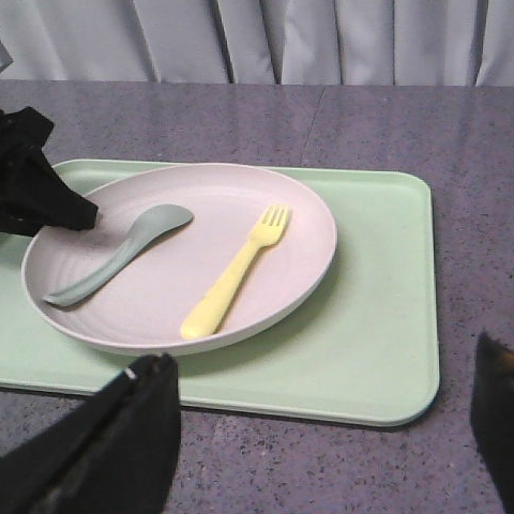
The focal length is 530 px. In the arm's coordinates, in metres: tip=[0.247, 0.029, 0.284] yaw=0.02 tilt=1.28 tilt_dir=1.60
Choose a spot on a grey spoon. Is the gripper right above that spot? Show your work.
Grey spoon: pixel (122, 252)
Where the gripper would land: below the picture
Gap right in the picture ≈ -0.167 m
Gap up in the picture ≈ 0.262 m
Picture right, in the arm's axes = (cos(yaw), sin(yaw)) = (cos(0.02), sin(0.02)) = (1.000, 0.020)
Picture up, in the arm's axes = (-sin(yaw), cos(yaw)) = (-0.020, 1.000)
Move = gap right × picture right + gap up × picture up = -0.167 × (1.000, 0.020) + 0.262 × (-0.020, 1.000) = (-0.172, 0.259) m
Goal = tip + move = (0.247, 0.029) + (-0.172, 0.259) = (0.075, 0.288) m
Distance to move = √((-0.172)² + 0.259²) = 0.311 m
Lined up (within 0.02 m)? 0.311 ≥ 0.02, so no
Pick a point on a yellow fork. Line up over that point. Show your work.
Yellow fork: pixel (237, 273)
Where the gripper would land: below the picture
Gap right in the picture ≈ -0.071 m
Gap up in the picture ≈ 0.227 m
Picture right, in the arm's axes = (cos(yaw), sin(yaw)) = (cos(0.02), sin(0.02)) = (1.000, 0.020)
Picture up, in the arm's axes = (-sin(yaw), cos(yaw)) = (-0.020, 1.000)
Move = gap right × picture right + gap up × picture up = -0.071 × (1.000, 0.020) + 0.227 × (-0.020, 1.000) = (-0.076, 0.226) m
Goal = tip + move = (0.247, 0.029) + (-0.076, 0.226) = (0.171, 0.255) m
Distance to move = √((-0.076)² + 0.226²) = 0.238 m
Lined up already (within 0.02 m)? 0.238 ≥ 0.02, so no
